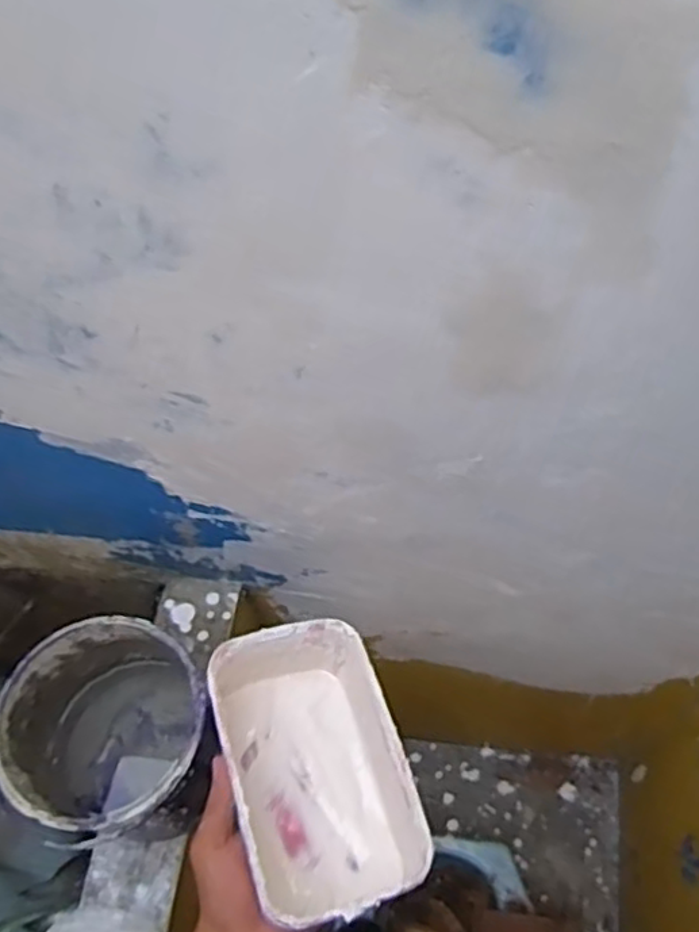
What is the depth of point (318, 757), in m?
0.492
